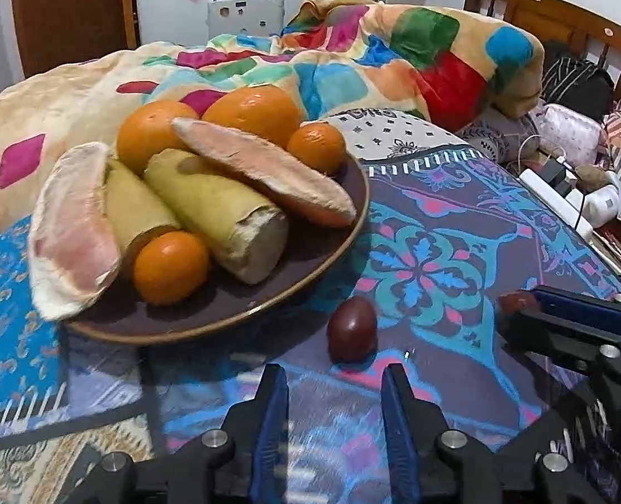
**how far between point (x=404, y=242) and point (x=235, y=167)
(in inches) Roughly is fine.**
about 4 inches

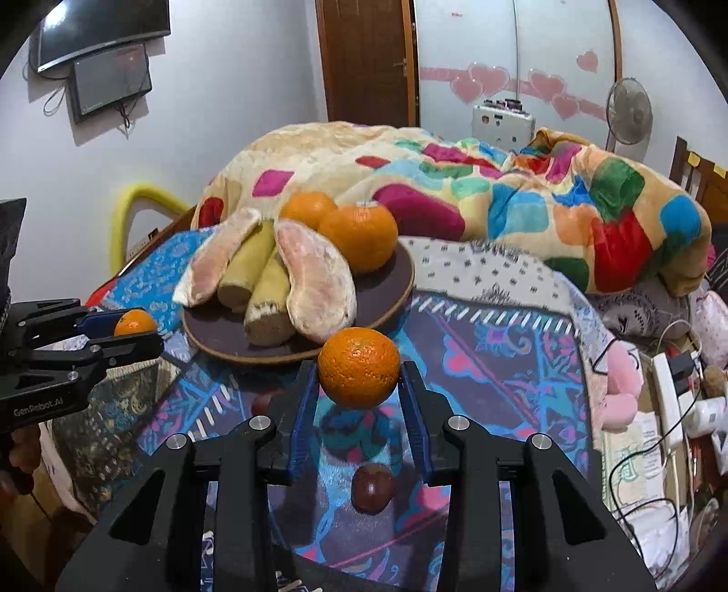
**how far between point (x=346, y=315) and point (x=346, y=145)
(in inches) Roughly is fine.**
about 29 inches

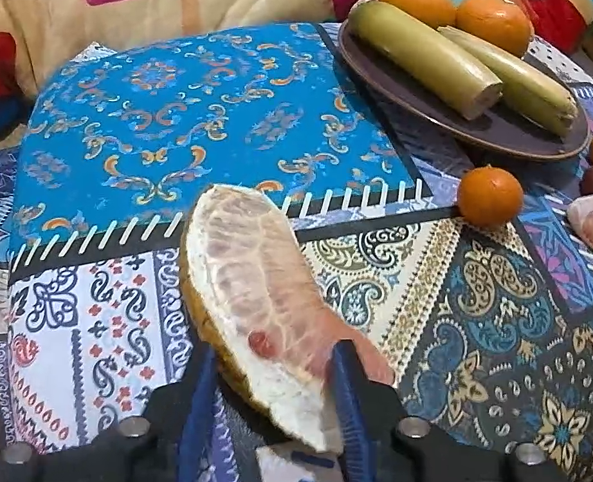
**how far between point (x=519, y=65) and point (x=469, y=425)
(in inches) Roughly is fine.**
about 9 inches

